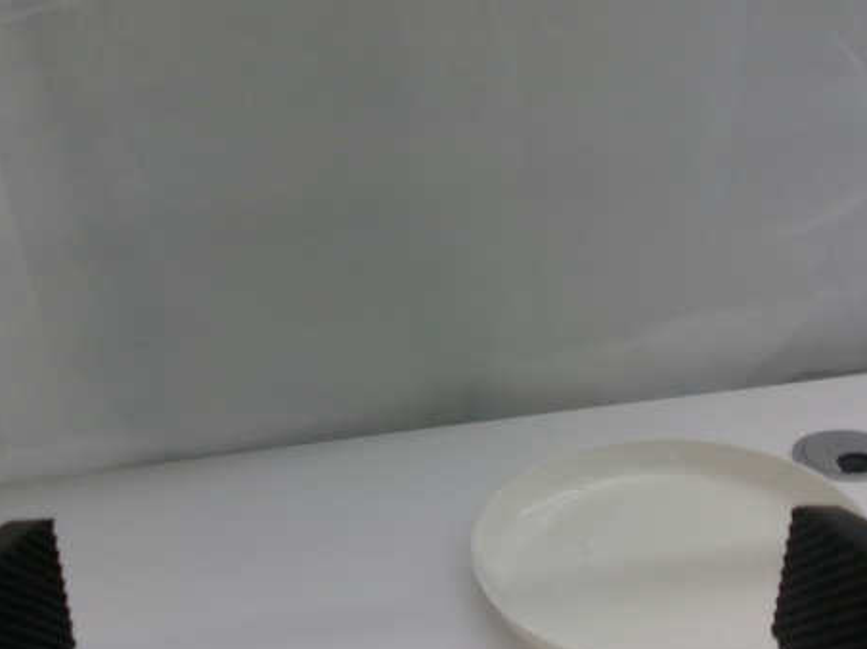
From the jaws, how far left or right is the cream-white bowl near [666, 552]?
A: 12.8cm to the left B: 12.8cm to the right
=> B
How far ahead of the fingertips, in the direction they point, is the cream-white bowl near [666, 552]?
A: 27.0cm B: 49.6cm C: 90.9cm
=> A
